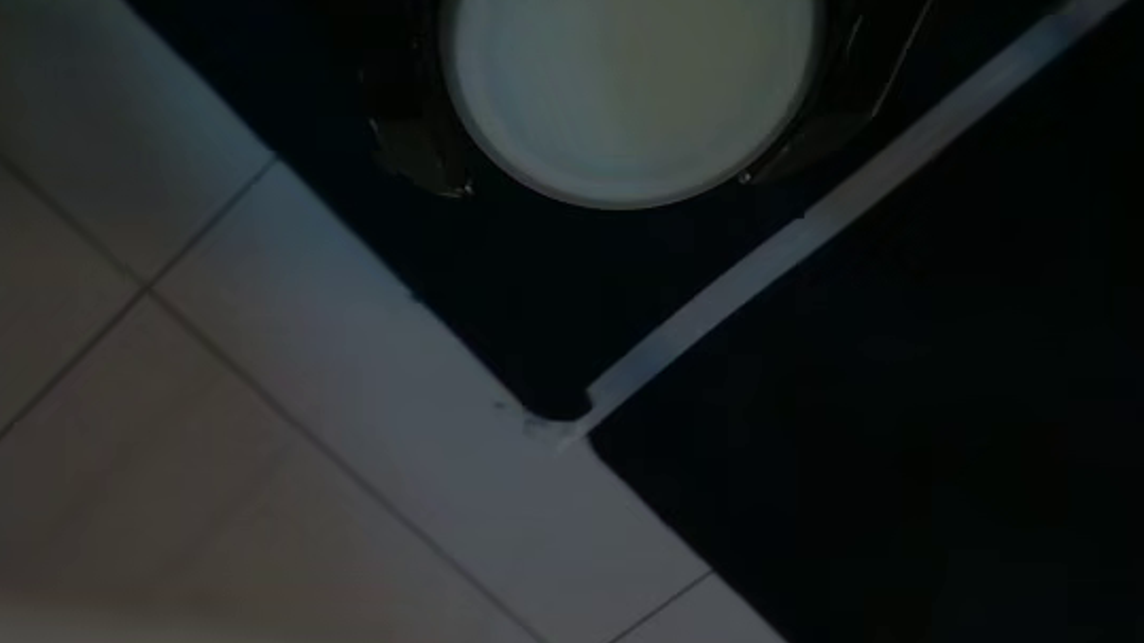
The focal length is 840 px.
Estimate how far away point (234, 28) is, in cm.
73.5
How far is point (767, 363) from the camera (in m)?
0.806
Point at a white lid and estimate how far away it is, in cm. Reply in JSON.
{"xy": [633, 24], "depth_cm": 7.4}
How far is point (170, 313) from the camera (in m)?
0.827
